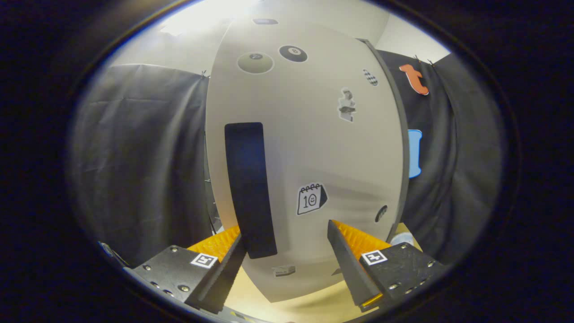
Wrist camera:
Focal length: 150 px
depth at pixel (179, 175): 21 inches
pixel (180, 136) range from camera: 21 inches
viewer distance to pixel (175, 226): 17 inches
